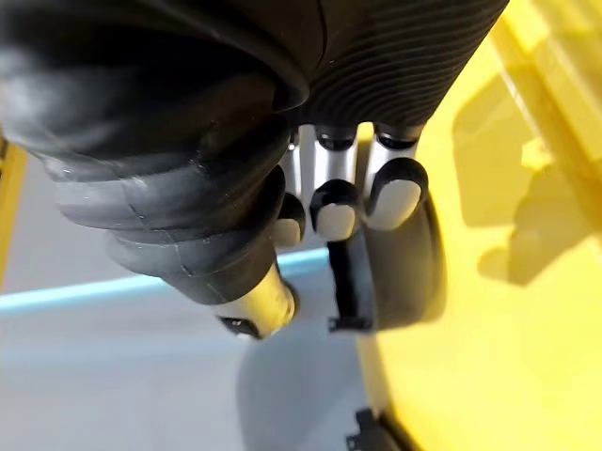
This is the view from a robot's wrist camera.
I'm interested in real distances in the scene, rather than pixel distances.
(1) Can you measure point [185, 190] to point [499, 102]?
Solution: As the crow flies, point [185, 190] to point [499, 102] is 216 mm.
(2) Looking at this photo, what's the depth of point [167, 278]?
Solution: The distance from the camera to point [167, 278] comes out to 86 mm.
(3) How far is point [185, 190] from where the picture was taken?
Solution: The distance from the camera to point [185, 190] is 59 mm.
